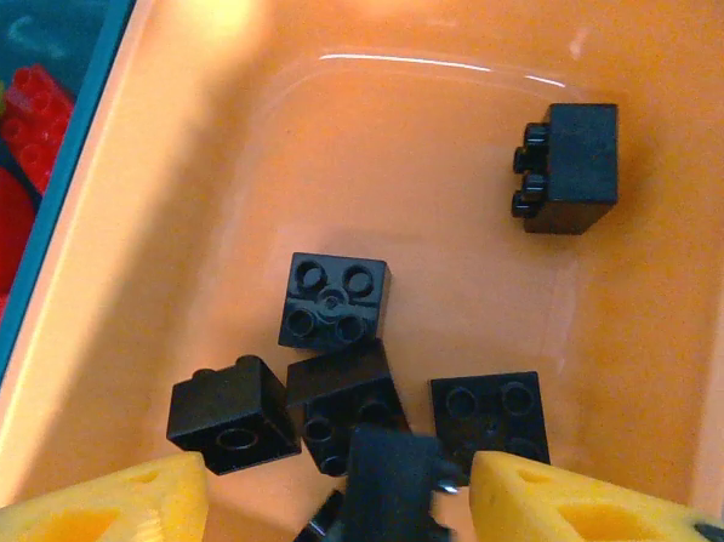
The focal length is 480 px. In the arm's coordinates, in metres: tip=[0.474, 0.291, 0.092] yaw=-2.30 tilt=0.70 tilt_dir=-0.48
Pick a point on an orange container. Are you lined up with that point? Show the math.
Orange container: pixel (264, 130)
Going straight down, the gripper lands at: (381, 444)
Error right in the picture ≈ -0.041 m
Error up in the picture ≈ 0.120 m
Picture right, in the arm's axes = (cos(yaw), sin(yaw)) = (cos(-2.30), sin(-2.30)) = (-0.666, -0.746)
Picture up, in the arm's axes = (-sin(yaw), cos(yaw)) = (0.746, -0.666)
Move = error right · picture right + error up · picture up = -0.041 · (-0.666, -0.746) + 0.120 · (0.746, -0.666) = (0.117, -0.049) m
Target = tip + move = (0.474, 0.291) + (0.117, -0.049) = (0.591, 0.242) m
Distance to move = √(0.117² + (-0.049)²) = 0.127 m
Lined up (within 0.02 m)? 0.127 ≥ 0.02, so no
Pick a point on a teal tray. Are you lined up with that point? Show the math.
Teal tray: pixel (73, 36)
Going straight down, the gripper lands at: (381, 444)
Error right in the picture ≈ -0.135 m
Error up in the picture ≈ 0.180 m
Picture right, in the arm's axes = (cos(yaw), sin(yaw)) = (cos(-2.30), sin(-2.30)) = (-0.666, -0.746)
Picture up, in the arm's axes = (-sin(yaw), cos(yaw)) = (0.746, -0.666)
Move = error right · picture right + error up · picture up = -0.135 · (-0.666, -0.746) + 0.180 · (0.746, -0.666) = (0.224, -0.019) m
Target = tip + move = (0.474, 0.291) + (0.224, -0.019) = (0.698, 0.272) m
Distance to move = √(0.224² + (-0.019)²) = 0.225 m
Lined up (within 0.02 m)? 0.225 ≥ 0.02, so no
